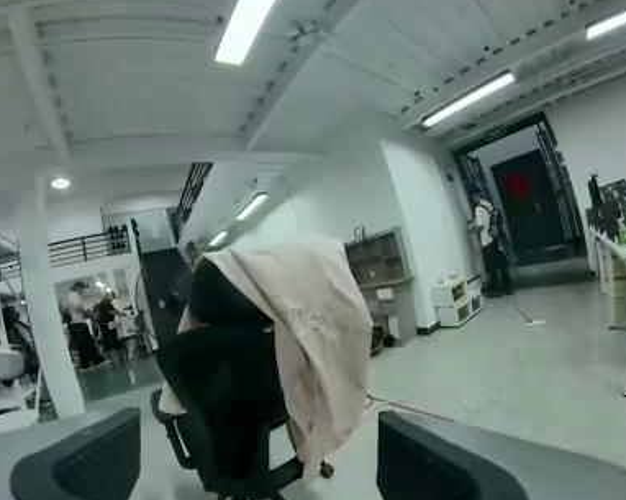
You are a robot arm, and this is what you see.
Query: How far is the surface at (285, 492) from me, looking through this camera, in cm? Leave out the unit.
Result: 82.2
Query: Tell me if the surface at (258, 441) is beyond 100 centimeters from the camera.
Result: no
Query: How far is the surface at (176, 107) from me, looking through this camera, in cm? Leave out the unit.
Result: 209.8
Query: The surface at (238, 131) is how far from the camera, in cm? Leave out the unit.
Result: 290.2
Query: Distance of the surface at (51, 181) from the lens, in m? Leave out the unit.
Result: 4.178
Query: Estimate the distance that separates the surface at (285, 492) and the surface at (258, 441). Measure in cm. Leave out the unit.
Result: 61.6
